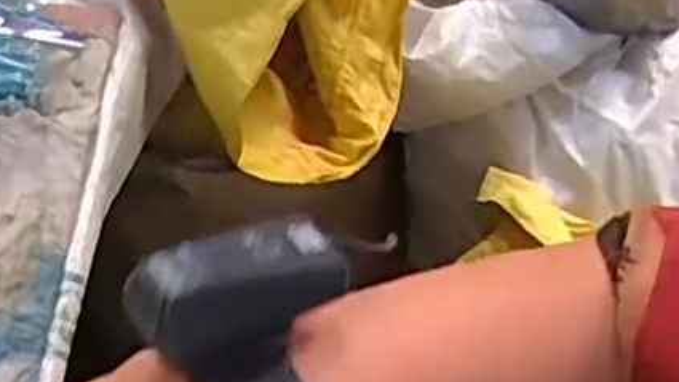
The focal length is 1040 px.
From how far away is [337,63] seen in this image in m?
0.719

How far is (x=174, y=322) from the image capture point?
0.313 metres

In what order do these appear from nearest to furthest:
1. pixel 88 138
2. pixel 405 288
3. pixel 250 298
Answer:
pixel 250 298, pixel 405 288, pixel 88 138

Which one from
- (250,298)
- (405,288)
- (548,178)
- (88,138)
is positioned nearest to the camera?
(250,298)

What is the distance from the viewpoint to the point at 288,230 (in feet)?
1.147

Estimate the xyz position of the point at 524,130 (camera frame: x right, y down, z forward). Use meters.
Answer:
(0.140, -0.047, 0.811)

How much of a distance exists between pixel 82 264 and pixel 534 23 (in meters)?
0.448

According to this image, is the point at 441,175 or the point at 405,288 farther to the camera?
the point at 441,175

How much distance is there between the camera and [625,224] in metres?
0.388

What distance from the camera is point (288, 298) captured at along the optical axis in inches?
13.13

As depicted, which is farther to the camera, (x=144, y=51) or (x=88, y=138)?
(x=144, y=51)

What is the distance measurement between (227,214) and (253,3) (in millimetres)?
237

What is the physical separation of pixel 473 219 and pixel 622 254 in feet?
1.479

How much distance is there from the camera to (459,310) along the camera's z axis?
0.376m

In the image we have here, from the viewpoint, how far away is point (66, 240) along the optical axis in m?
0.500

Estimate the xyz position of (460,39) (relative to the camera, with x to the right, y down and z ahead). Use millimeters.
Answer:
(89, -112, 770)

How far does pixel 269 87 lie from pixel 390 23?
0.332 ft

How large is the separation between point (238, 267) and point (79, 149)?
23.4 centimetres

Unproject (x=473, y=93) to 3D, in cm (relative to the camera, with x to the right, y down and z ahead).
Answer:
(9.9, -7.3, 78.7)

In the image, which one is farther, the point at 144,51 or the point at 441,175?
the point at 441,175

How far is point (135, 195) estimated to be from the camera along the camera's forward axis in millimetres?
789

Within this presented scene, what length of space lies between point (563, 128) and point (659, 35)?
0.121m

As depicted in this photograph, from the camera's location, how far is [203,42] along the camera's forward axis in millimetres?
611
